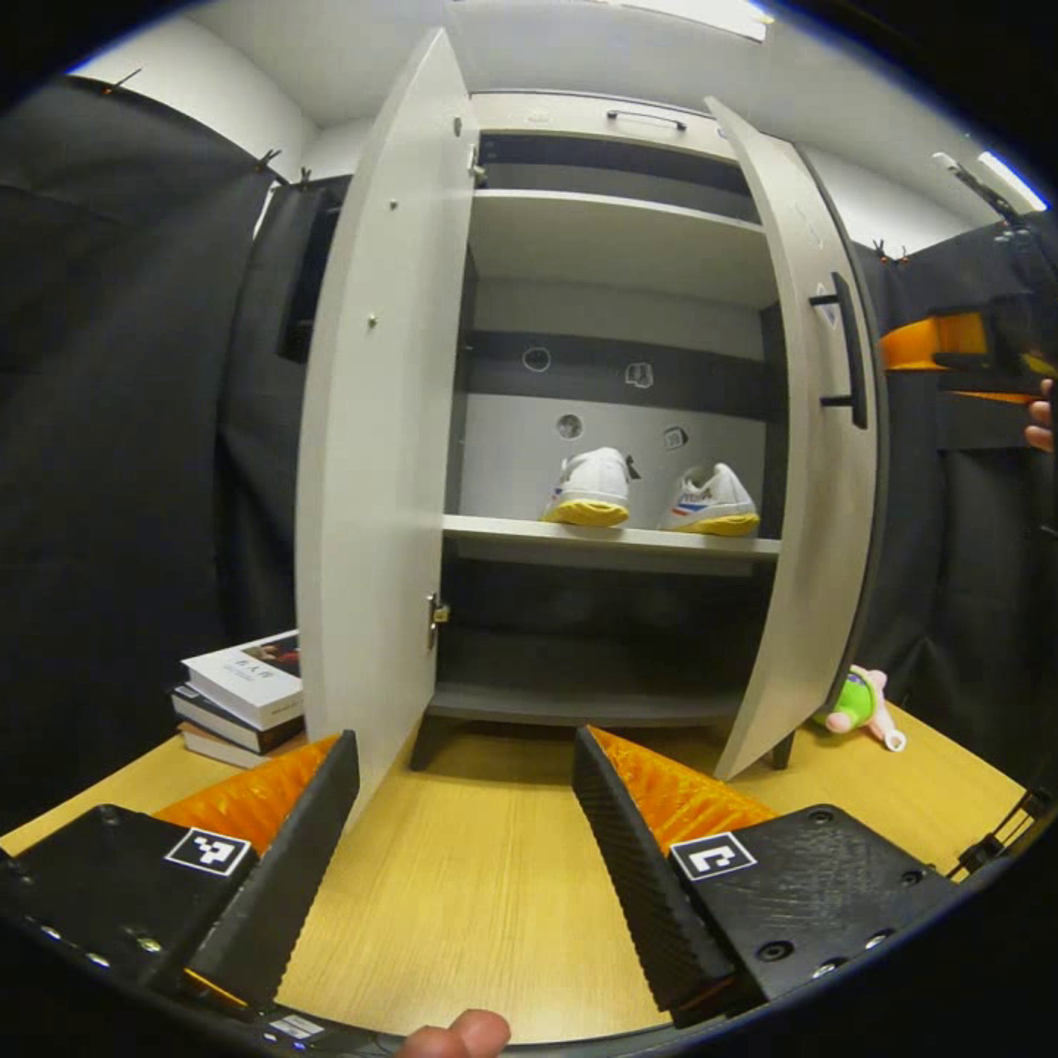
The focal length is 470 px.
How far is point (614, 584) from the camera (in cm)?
66.6
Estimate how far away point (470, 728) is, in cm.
57.2
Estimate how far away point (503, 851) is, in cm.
33.9
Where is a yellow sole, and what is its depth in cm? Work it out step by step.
Location: (584, 512)
Edge pixels: (551, 509), (628, 517)
Size in the image = sqrt((628 - 551)^2 + (517 - 509)^2) = 77 px
Actual size ≈ 7.0 cm
Depth = focal length * actual size / size in the image = 470 * 7.0 / 77 = 42.7 cm
